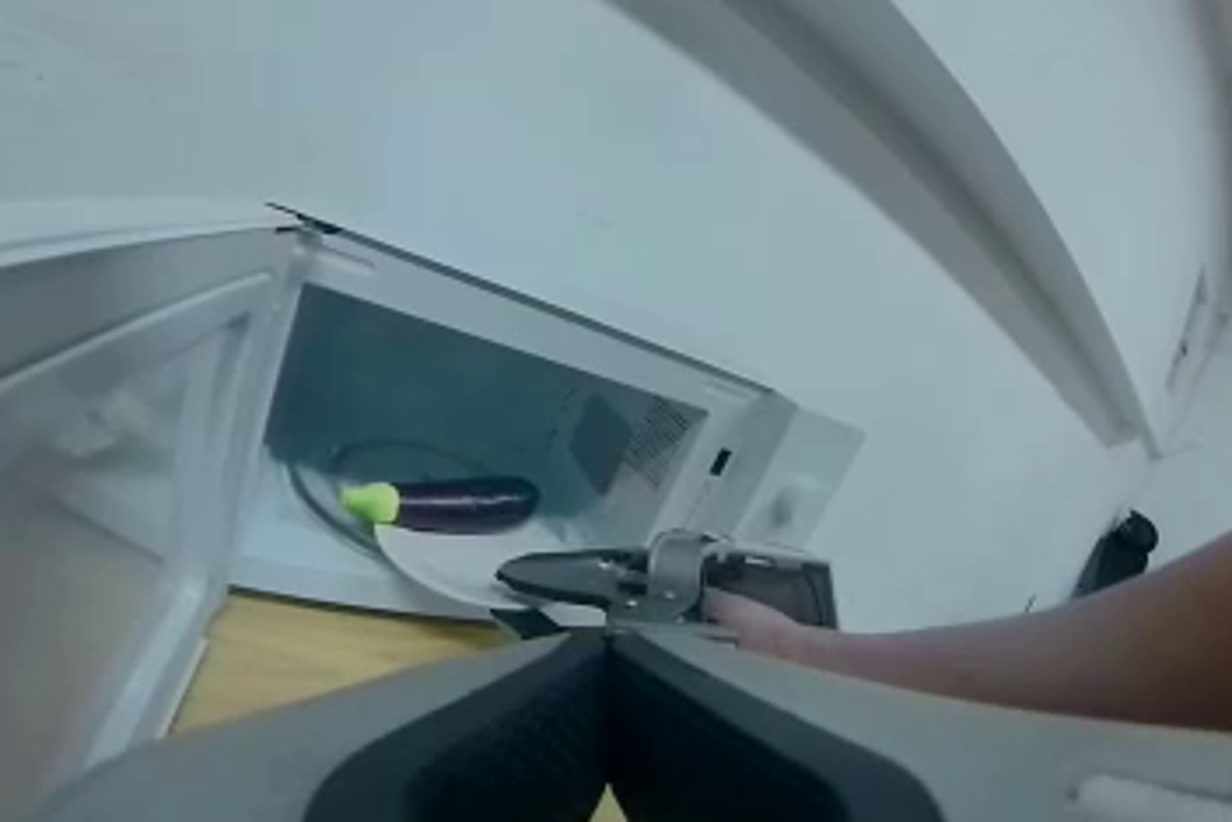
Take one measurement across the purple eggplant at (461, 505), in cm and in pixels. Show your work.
Physical size ≈ 15.8 cm
Endpoints: (344, 505), (537, 505)
Size in pixels = 537 - 344 = 193 px
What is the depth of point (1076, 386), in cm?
138.2
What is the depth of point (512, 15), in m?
0.508
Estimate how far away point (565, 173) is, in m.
0.590
